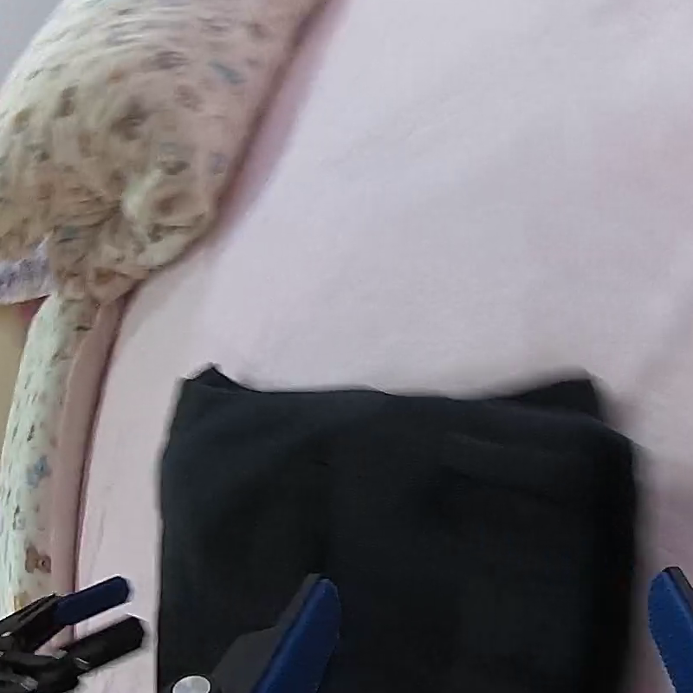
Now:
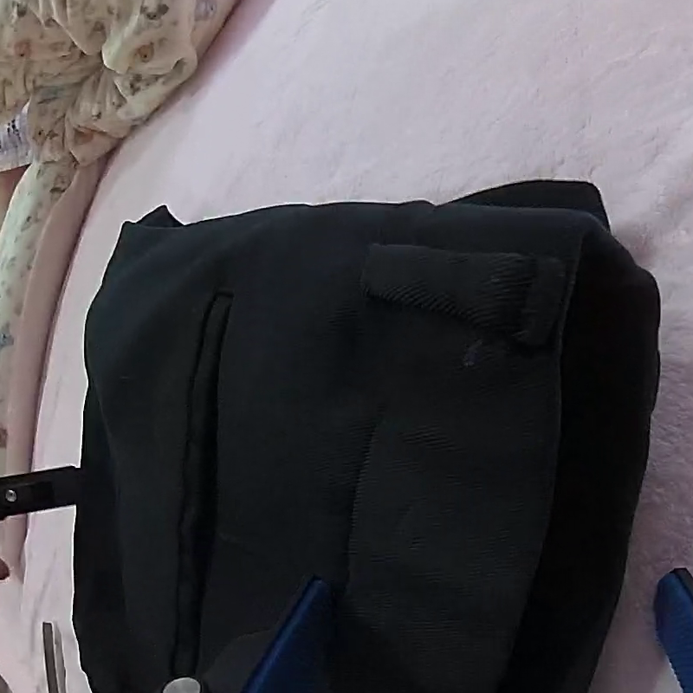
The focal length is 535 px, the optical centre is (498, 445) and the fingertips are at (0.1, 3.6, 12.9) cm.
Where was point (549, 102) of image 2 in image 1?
[545, 282]
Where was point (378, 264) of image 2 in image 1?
[453, 450]
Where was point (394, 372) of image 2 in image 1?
[469, 521]
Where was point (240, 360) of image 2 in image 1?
[340, 513]
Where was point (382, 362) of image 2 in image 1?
[459, 514]
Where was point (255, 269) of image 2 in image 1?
[345, 445]
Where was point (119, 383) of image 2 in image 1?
[218, 526]
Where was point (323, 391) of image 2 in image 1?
[414, 539]
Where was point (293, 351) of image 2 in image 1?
[387, 508]
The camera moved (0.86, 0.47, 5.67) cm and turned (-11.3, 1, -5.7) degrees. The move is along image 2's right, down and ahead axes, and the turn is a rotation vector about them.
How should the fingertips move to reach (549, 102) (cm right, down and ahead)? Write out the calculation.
Same point in image 1: (545, 282)
Lens distortion: too large to triangulate
Depth ≈ 15.5 cm
Right of the camera ≈ 1.7 cm
Down from the camera ≈ -11.7 cm
From the fingertips = (right, down, depth) - fingertips = (1.7, -11.7, 15.5) - (0.1, 3.6, 12.9) = (1.6, -15.3, 2.6) cm
Between the fingers? no
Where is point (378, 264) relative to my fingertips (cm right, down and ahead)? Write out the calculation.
Same point in image 1: (453, 450)
Lens distortion: too large to triangulate
Depth ≈ 11.4 cm
Right of the camera ≈ -2.7 cm
Down from the camera ≈ -4.1 cm
From the fingertips = (right, down, depth) - fingertips = (-2.7, -4.1, 11.4) - (0.1, 3.6, 12.9) = (-2.8, -7.7, -1.5) cm
Between the fingers? no
